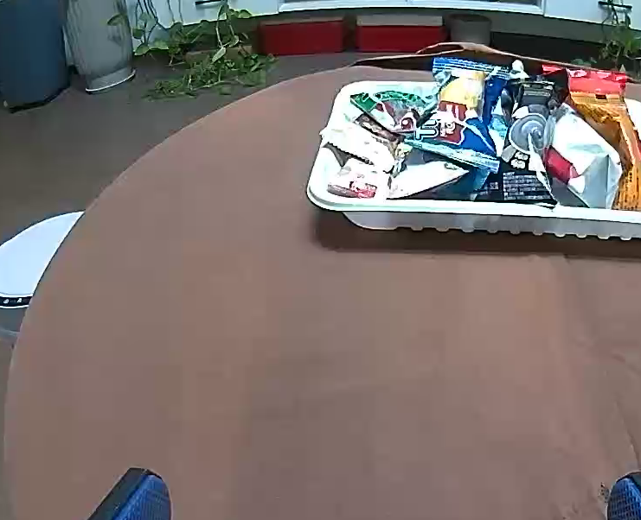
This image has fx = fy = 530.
Input: which is deeper the round bench seen at [405, 419] or the white tray seen at [517, 218]
Options: the round bench | the white tray
Output: the white tray
Input: Which one is deeper in the image, pixel [408, 22] or pixel [465, 206]?
Options: pixel [408, 22] | pixel [465, 206]
Output: pixel [408, 22]
Input: which of pixel [117, 51] and pixel [326, 89] does the camera see from farther away
Options: pixel [117, 51] | pixel [326, 89]
Output: pixel [117, 51]
Input: Estimate how far from the lens pixel [36, 66] is.
Options: 438.1 cm | 207.6 cm
Output: 207.6 cm
